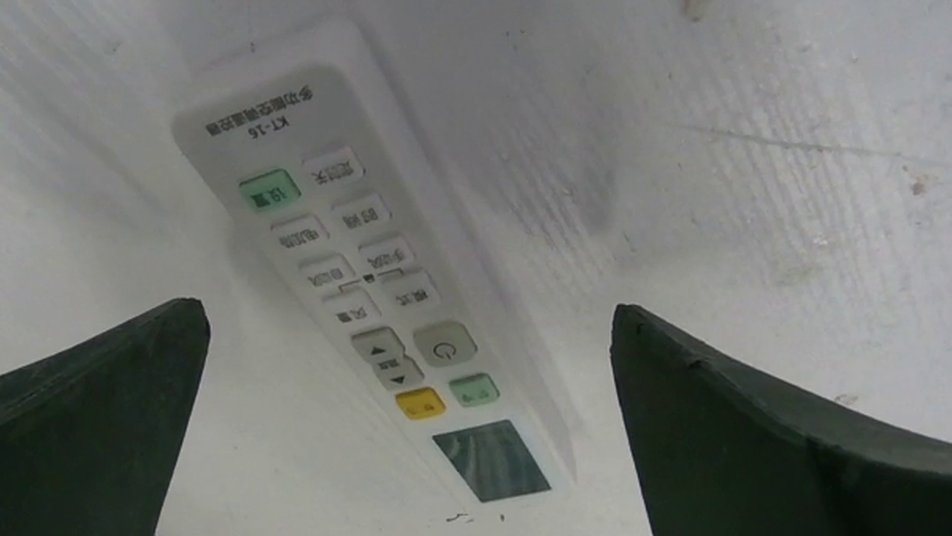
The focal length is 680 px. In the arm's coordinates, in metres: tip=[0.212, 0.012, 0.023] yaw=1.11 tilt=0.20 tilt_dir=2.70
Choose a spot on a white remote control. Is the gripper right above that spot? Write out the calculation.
White remote control: pixel (296, 137)
Spot straight below the gripper: (405, 305)
Gap right in the image ≈ -0.018 m
Gap up in the image ≈ 0.045 m
Image right, in the arm's axes = (cos(yaw), sin(yaw)) = (cos(1.11), sin(1.11)) = (0.445, 0.896)
Image up, in the arm's axes = (-sin(yaw), cos(yaw)) = (-0.896, 0.445)
Move = gap right × image right + gap up × image up = -0.018 × (0.445, 0.896) + 0.045 × (-0.896, 0.445) = (-0.048, 0.004) m
New position = tip + move = (0.212, 0.012) + (-0.048, 0.004) = (0.164, 0.016) m
Distance to move = √((-0.048)² + 0.004²) = 0.048 m
Lined up (within 0.02 m)? 0.048 ≥ 0.02, so no
